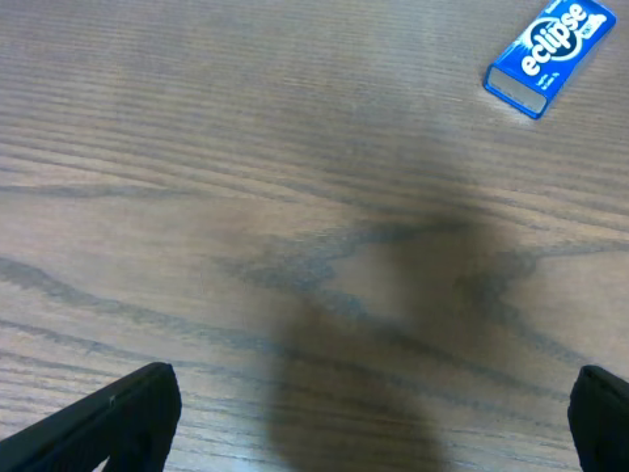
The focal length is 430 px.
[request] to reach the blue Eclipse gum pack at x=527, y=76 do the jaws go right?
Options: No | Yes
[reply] Yes
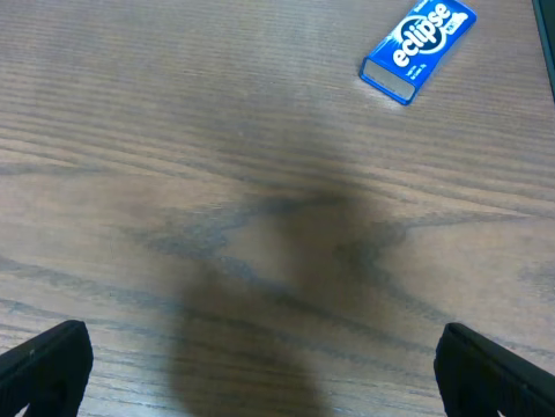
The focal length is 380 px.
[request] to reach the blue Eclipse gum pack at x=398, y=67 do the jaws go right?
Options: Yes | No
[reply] Yes
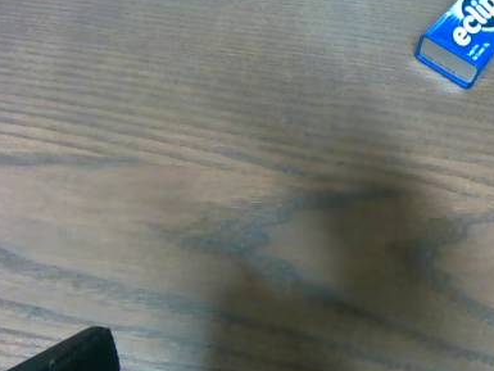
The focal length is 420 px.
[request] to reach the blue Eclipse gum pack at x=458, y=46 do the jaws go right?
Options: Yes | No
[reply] Yes
